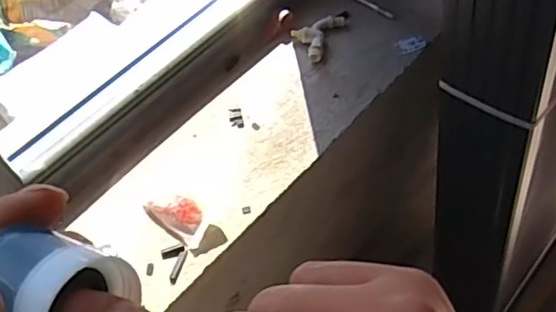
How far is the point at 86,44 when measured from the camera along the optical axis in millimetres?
1779

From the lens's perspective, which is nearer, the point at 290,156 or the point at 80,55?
the point at 290,156

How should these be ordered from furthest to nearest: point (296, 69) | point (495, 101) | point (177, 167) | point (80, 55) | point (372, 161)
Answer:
point (80, 55), point (372, 161), point (296, 69), point (177, 167), point (495, 101)

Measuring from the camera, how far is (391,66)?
2.996 ft

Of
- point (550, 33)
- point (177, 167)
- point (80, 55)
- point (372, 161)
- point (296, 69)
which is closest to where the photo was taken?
point (550, 33)

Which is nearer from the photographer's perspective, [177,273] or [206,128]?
[177,273]

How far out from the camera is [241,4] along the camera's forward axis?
2.969 feet

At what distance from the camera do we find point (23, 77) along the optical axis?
5.412 ft

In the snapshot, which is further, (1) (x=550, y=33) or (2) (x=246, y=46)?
(2) (x=246, y=46)

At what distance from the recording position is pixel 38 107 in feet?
5.288

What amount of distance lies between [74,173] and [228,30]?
302mm

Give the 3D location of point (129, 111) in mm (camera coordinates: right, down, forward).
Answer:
(-206, -62, 837)

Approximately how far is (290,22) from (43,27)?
1.128 metres

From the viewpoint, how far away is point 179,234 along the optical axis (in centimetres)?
78.1

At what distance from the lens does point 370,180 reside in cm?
136.6

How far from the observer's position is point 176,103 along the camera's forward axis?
0.869 meters

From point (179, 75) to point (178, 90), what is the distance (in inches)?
0.88

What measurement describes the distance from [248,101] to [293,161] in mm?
122

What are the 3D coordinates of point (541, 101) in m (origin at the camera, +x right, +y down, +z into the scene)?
(0.319, -0.066, 0.726)

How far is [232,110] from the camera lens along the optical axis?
34.65 inches

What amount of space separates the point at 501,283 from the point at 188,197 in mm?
611

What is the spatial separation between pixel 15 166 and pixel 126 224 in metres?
0.156

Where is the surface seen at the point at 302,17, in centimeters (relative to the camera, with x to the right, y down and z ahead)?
(3.9, -21.7, 93.8)
